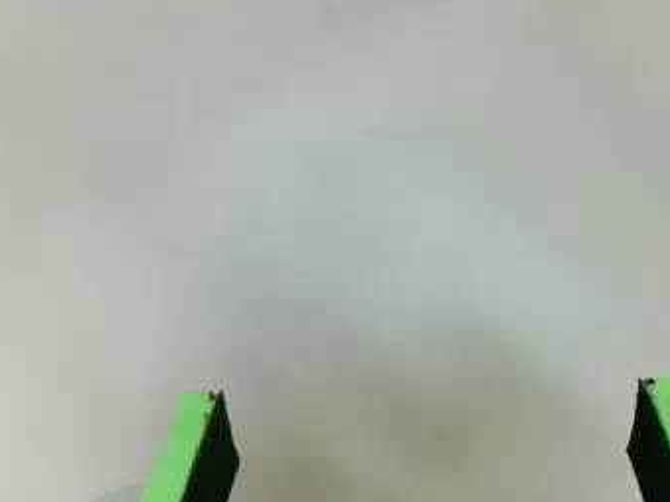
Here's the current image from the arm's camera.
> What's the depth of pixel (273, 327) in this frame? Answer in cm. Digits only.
25.1
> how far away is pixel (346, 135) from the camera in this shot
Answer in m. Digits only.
0.255
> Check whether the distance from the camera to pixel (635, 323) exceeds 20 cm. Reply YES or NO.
YES
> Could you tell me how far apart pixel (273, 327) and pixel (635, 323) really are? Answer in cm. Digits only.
13.5
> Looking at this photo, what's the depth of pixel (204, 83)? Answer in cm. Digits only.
25.4
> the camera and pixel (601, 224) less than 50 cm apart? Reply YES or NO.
YES
